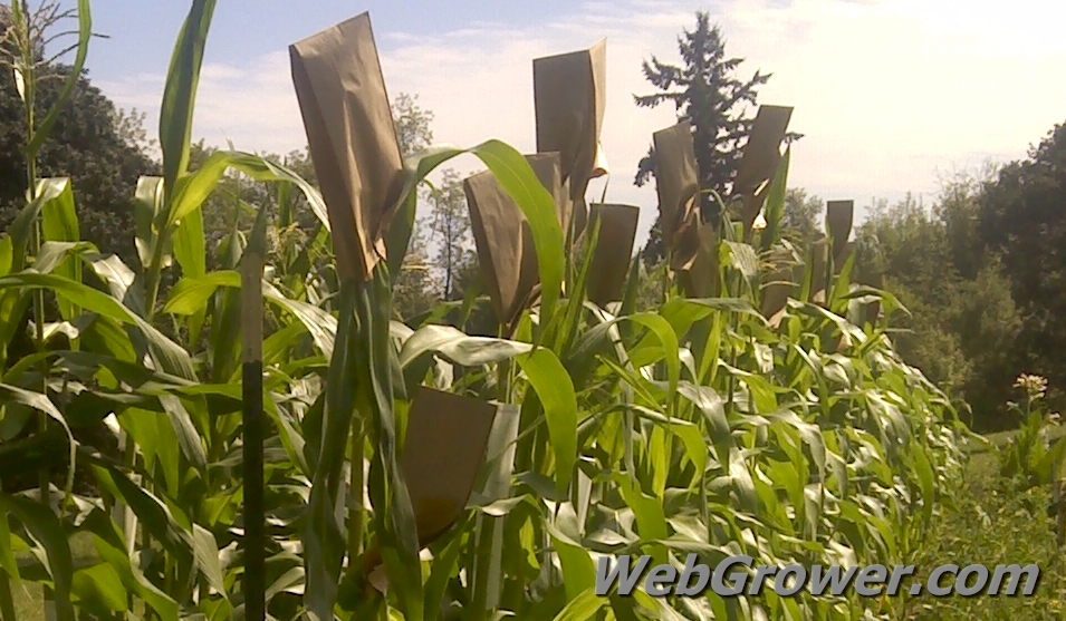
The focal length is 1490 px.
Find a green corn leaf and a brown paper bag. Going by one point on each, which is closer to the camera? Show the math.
Green corn leaf: pixel (555, 409), depth ~ 240.4 cm
Brown paper bag: pixel (349, 138), depth ~ 211.3 cm
Comparison: 211.3 < 240.4
Answer: brown paper bag
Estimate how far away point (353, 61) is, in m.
2.117
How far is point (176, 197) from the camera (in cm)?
231.0
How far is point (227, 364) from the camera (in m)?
2.624
